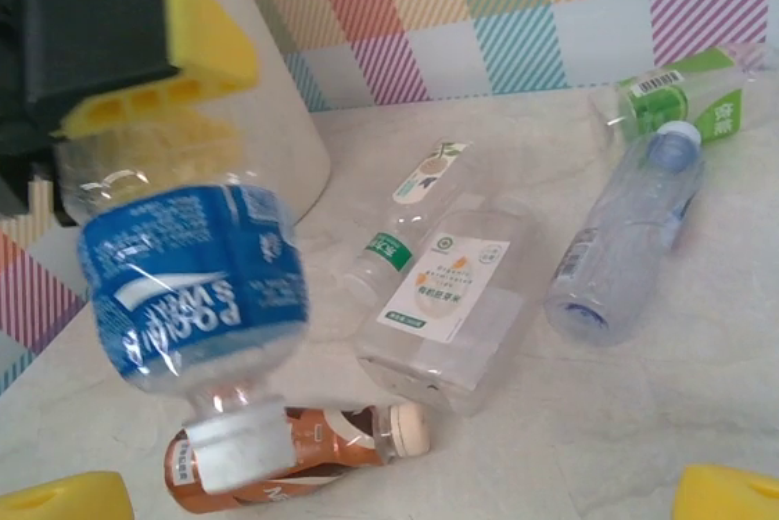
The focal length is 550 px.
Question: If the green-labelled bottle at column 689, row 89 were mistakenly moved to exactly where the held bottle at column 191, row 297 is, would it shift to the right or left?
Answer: left

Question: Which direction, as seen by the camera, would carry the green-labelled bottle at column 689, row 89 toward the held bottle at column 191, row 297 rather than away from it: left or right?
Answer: left

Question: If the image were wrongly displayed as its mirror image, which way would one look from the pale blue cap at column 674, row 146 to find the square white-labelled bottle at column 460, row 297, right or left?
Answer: right

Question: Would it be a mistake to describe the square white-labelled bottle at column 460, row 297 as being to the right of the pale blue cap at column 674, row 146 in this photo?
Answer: yes

